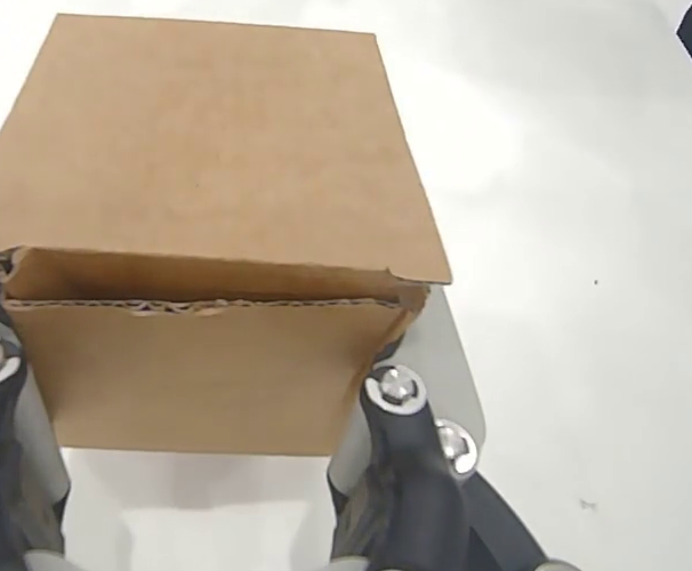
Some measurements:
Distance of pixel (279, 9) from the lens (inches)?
13 in

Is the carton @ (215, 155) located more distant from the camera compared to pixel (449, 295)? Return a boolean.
false

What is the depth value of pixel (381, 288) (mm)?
96 mm

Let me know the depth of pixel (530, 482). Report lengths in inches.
8 in

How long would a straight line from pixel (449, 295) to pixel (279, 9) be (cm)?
21 cm

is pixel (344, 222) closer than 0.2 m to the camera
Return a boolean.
true

